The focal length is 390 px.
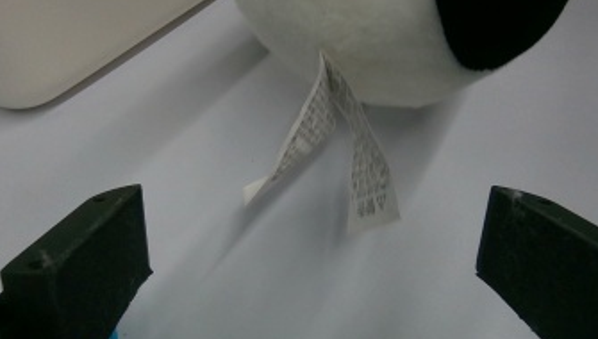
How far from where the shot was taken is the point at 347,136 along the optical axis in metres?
0.236

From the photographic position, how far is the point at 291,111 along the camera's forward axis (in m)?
0.250

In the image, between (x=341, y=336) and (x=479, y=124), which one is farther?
(x=479, y=124)

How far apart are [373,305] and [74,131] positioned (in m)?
0.206

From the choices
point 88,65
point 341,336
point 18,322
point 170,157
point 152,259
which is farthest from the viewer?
point 88,65

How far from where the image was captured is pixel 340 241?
193 mm

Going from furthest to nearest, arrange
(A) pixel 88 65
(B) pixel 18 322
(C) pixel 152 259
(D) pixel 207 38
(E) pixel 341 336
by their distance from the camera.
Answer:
1. (D) pixel 207 38
2. (A) pixel 88 65
3. (C) pixel 152 259
4. (E) pixel 341 336
5. (B) pixel 18 322

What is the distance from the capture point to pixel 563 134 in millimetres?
237

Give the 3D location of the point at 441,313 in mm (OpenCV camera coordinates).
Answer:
(62, 63, 171)

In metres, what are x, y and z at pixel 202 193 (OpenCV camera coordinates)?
(-0.053, 0.013, 0.210)

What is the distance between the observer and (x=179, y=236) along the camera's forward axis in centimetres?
19.4

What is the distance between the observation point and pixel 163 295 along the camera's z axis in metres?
0.175

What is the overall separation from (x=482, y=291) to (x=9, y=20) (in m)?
0.276

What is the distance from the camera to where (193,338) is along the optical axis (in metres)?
0.163

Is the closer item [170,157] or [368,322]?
[368,322]

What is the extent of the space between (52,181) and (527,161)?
27.0 cm

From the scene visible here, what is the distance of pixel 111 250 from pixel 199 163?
0.489 feet

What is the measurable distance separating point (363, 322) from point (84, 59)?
0.236 m

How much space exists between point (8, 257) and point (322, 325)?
0.158 m

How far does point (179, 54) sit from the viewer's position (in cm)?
28.7

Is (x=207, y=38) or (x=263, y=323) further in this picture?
(x=207, y=38)

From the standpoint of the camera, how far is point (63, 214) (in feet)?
0.657

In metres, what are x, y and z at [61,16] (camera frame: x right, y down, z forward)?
(-0.142, -0.091, 0.225)
